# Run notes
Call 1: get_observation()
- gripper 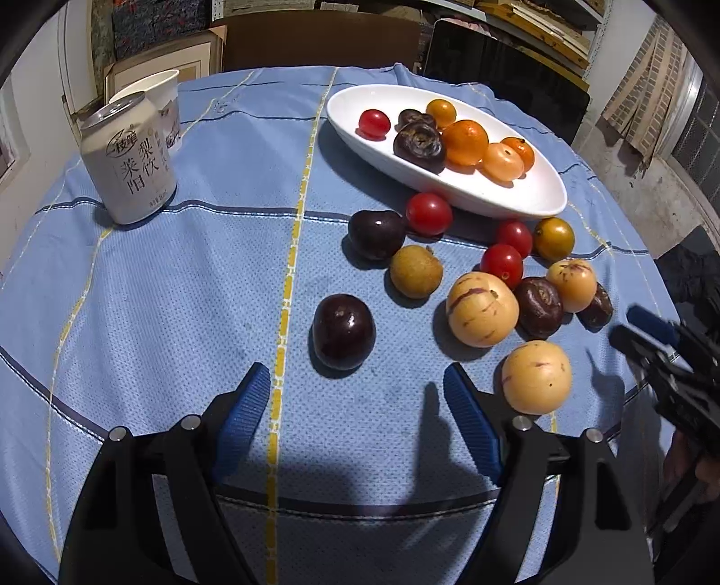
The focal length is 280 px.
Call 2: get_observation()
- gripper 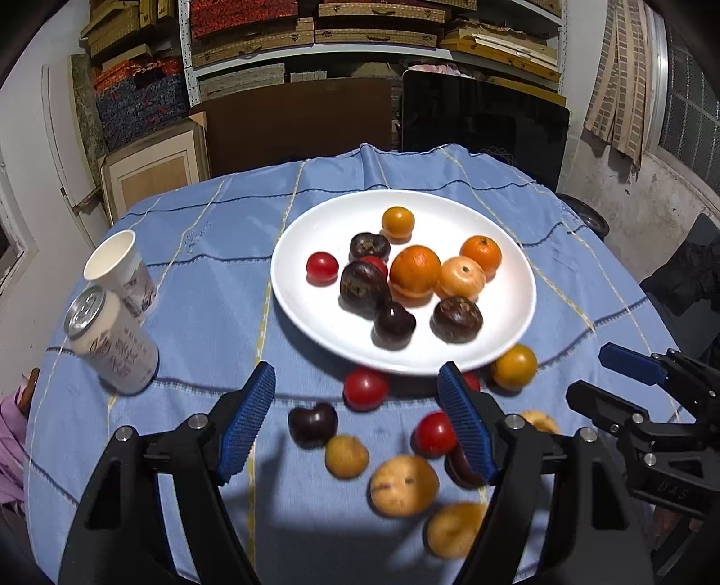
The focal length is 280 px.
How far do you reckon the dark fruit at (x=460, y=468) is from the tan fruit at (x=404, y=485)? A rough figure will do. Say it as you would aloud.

Forty-three millimetres

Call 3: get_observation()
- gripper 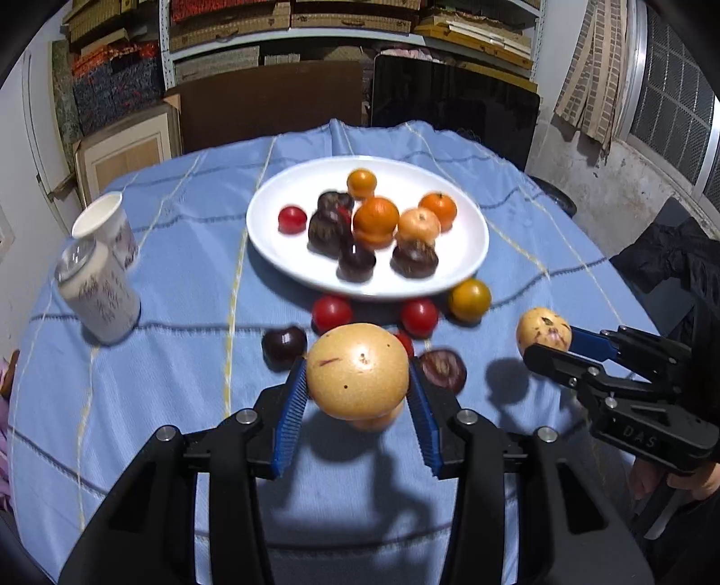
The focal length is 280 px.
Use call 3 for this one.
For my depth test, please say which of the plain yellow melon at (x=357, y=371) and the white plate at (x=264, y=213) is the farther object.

The white plate

